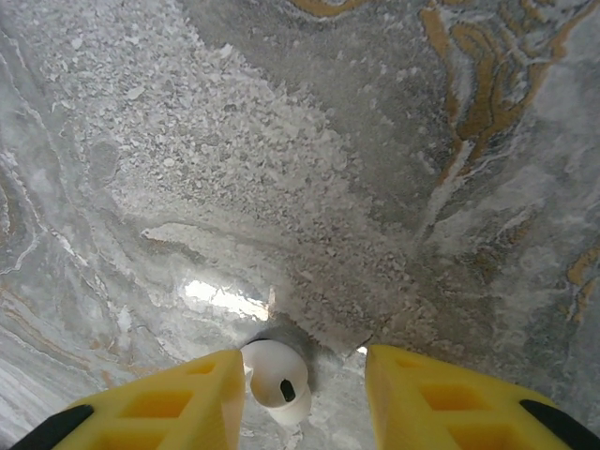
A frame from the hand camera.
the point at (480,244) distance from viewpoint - 0.077 m
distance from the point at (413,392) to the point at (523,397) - 0.019 m
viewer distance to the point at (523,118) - 0.069 m
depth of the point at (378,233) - 0.084 m
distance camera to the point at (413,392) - 0.067 m
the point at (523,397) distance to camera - 0.064 m
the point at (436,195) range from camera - 0.078 m
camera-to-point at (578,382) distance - 0.077 m
